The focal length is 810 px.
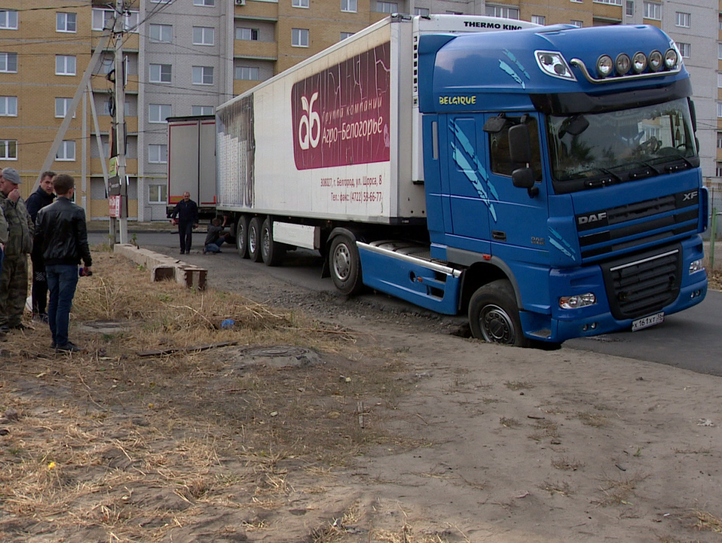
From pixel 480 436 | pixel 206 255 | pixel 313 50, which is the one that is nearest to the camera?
pixel 480 436

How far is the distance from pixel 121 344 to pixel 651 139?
565 centimetres

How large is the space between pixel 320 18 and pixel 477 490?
177 ft

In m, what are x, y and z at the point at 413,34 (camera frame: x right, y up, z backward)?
(0.66, 2.95, -10.09)

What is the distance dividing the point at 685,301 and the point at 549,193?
2074 mm

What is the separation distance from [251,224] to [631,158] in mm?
11559

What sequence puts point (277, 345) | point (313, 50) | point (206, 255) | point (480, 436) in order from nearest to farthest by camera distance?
1. point (480, 436)
2. point (277, 345)
3. point (206, 255)
4. point (313, 50)

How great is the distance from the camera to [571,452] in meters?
4.91

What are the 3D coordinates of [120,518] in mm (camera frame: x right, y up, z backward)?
(-1121, -1146, -3768)

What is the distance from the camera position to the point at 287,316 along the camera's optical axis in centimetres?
917

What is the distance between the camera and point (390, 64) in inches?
405

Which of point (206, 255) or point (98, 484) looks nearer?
point (98, 484)

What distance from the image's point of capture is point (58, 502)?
3.92 meters

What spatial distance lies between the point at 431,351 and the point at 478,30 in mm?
4327

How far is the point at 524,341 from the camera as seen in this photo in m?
8.27

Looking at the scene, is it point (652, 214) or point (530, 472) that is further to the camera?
point (652, 214)

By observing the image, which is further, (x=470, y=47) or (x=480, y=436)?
(x=470, y=47)

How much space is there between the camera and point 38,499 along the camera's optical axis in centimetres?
396

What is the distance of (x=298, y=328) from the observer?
8.79m

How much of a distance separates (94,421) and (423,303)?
5.36 metres

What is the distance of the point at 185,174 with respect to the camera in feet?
70.7

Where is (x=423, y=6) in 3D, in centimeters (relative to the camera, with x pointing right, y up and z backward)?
(450, 1892, -5794)

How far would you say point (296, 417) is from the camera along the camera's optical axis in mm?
5551
